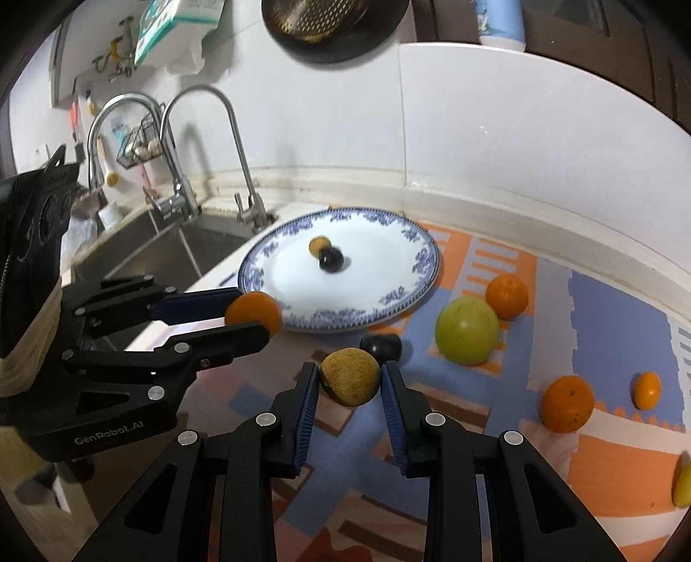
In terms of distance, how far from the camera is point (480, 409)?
0.506ft

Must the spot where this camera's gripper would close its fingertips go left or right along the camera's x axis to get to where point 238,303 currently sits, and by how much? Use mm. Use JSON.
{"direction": "left", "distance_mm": 62}

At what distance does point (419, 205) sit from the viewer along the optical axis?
33.7cm

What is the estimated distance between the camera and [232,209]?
484mm

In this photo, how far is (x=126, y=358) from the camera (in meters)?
0.076

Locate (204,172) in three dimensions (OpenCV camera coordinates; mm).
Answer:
(-375, -323, 559)

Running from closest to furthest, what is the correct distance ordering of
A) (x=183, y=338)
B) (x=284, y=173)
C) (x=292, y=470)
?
1. (x=292, y=470)
2. (x=183, y=338)
3. (x=284, y=173)

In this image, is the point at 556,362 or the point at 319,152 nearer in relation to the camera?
the point at 556,362

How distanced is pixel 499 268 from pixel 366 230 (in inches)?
6.56

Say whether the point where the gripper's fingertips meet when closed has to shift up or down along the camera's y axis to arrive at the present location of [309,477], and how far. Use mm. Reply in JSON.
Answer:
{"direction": "down", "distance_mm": 74}

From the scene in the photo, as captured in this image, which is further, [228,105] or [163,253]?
[163,253]

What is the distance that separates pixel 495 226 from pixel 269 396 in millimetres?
316

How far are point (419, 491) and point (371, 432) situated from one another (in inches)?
2.00

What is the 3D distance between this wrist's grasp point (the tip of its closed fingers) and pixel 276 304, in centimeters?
5.5

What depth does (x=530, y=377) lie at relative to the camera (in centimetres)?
16.3

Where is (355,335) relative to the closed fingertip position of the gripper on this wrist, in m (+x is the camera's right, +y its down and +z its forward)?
(0.003, -0.006, 0.086)

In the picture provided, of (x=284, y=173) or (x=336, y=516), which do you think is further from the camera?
(x=284, y=173)

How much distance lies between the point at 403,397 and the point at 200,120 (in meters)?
0.672

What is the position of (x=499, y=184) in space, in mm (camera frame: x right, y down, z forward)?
(184, -139, 270)

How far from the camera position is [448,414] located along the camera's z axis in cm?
15.6

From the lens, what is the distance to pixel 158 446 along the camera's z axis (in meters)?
0.146

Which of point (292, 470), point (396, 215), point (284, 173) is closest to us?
point (292, 470)

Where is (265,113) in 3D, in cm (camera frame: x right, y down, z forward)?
(-14.6, -31.8, 36.5)

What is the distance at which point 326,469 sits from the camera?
0.139m

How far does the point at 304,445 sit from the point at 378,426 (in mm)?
97

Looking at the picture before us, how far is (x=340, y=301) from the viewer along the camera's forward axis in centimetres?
24.0

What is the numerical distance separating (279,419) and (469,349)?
5.29 inches
